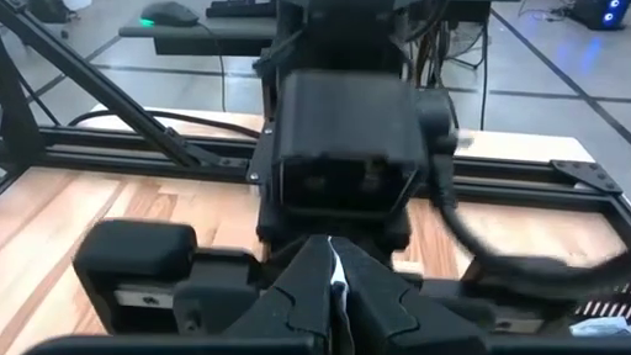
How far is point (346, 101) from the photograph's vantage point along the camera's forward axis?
13.2cm

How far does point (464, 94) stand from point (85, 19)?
324.8cm

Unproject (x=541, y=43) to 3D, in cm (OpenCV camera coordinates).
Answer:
(213.0, -126.3, 389.7)

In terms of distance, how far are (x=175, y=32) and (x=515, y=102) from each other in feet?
8.61

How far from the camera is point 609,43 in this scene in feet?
13.12

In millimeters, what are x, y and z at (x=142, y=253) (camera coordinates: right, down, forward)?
(-62, 27, 138)

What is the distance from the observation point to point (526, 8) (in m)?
4.87

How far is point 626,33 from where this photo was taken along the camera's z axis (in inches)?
168.47

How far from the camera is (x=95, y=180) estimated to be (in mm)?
491

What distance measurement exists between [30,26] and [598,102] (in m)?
3.37

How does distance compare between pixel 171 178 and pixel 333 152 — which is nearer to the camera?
pixel 333 152

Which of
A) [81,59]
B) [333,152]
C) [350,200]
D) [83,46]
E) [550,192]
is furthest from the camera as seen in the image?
[83,46]

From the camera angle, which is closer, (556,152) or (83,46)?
(556,152)

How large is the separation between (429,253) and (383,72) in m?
0.29

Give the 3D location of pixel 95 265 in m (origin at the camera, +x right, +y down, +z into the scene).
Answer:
(-0.078, 0.031, 0.135)

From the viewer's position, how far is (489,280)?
151 mm

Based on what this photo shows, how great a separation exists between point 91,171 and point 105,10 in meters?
3.87

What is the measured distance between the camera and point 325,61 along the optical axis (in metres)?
0.18

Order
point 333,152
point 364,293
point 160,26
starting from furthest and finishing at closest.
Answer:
point 160,26
point 333,152
point 364,293

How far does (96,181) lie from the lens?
48.9 centimetres

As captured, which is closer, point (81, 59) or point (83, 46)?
point (81, 59)

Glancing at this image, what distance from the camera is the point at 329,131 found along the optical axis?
0.413 ft

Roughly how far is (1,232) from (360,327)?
0.49 metres
